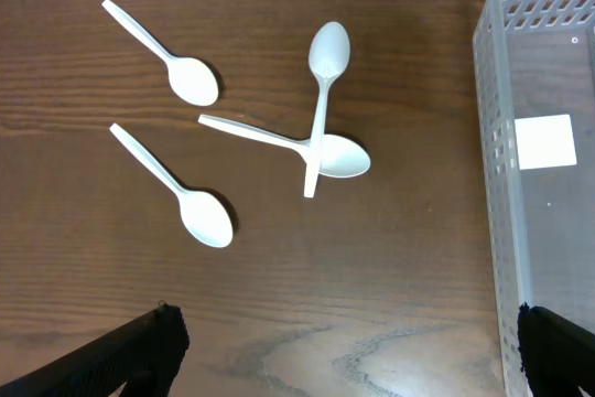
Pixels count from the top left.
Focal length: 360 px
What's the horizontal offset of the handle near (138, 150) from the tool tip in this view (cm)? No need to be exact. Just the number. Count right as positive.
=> -20
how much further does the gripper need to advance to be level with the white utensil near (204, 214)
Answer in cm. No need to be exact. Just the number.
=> 21
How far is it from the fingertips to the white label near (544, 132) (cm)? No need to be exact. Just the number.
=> 29
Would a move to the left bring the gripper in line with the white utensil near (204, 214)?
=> yes
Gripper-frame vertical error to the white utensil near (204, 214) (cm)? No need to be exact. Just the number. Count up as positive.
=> -8
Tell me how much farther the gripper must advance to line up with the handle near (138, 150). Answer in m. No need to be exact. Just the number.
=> 0.25
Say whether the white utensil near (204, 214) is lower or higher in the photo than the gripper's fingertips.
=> higher
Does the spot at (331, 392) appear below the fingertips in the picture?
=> yes
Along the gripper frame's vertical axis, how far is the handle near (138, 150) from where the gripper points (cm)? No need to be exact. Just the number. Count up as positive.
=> -4
